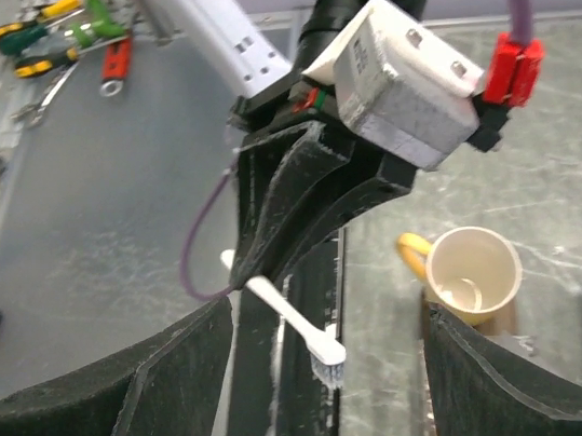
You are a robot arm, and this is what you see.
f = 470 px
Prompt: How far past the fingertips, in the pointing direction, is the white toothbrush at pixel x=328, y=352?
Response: About 5 mm.

